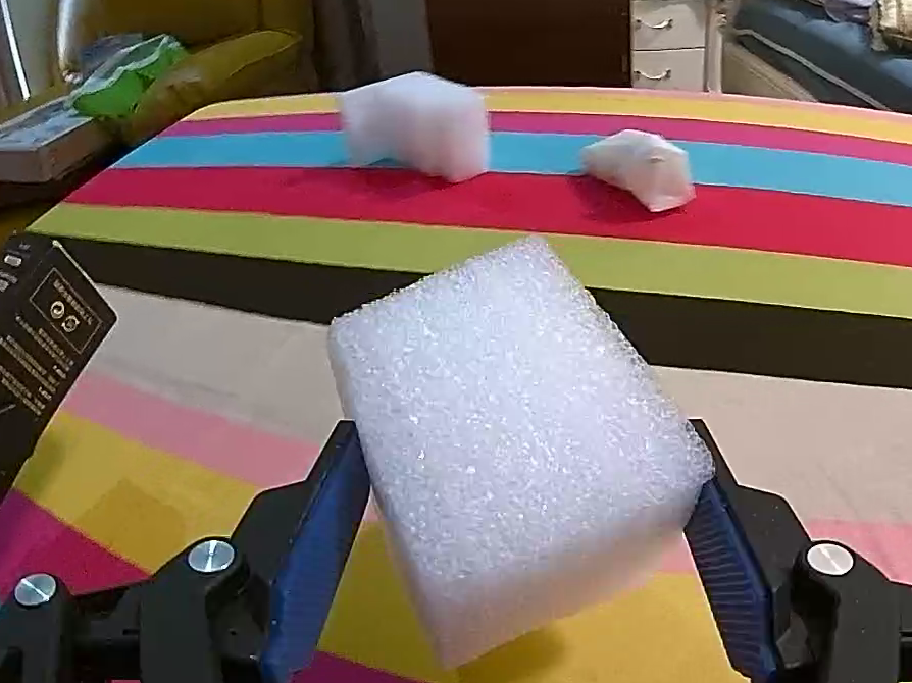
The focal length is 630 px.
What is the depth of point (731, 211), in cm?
31.4
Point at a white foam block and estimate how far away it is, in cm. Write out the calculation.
Location: (506, 444)
Edges: (378, 502), (653, 372)
Span in the image = sqrt((653 - 378)^2 + (502 - 372)^2) = 304 px
Physical span ≈ 5.2 cm
Depth = focal length * physical span / span in the image = 630 * 5.2 / 304 = 10.8 cm
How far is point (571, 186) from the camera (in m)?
0.35
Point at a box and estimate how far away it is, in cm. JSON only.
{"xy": [6, 363], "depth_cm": 14.6}
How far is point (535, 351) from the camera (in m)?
0.11
